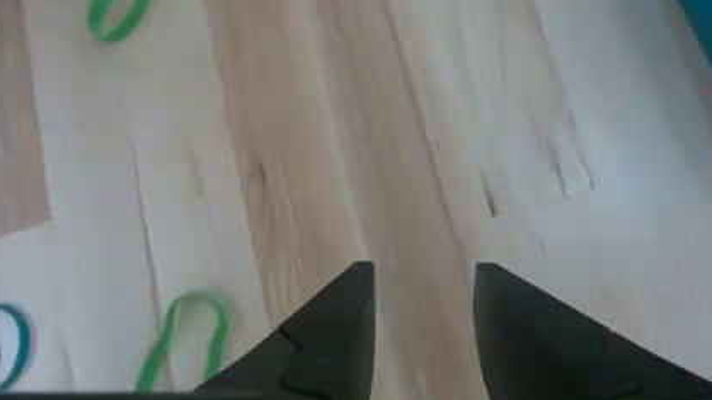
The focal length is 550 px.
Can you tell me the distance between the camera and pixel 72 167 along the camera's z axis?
24.4 cm

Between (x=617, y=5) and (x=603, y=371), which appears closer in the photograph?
(x=603, y=371)

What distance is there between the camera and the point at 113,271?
23.3 cm

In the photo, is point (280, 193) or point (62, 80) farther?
point (62, 80)

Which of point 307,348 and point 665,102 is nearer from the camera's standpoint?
point 307,348

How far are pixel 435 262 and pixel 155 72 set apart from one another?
0.146m

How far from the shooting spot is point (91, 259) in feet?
0.774

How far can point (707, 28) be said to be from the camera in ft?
0.606

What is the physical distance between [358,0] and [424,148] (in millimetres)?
69

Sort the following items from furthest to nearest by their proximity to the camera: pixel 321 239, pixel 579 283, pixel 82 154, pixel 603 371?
pixel 82 154 > pixel 321 239 > pixel 579 283 > pixel 603 371

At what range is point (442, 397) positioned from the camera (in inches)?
7.84

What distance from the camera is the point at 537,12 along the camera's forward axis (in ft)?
0.690

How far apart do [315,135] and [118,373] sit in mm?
125

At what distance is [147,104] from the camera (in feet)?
0.789

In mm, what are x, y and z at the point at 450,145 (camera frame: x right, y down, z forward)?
(36, -21, 211)

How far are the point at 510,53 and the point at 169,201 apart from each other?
0.493 feet

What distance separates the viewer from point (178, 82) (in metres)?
0.239

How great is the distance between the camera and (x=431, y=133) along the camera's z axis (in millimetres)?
213

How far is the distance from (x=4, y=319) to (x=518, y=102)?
23.3 centimetres

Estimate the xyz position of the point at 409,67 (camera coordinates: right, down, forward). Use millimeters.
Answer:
(21, -53, 218)

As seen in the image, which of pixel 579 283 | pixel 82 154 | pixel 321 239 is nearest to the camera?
pixel 579 283

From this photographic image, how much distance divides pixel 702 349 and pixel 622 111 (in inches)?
3.43

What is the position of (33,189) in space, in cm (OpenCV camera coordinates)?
(-14.3, -0.5, 24.7)
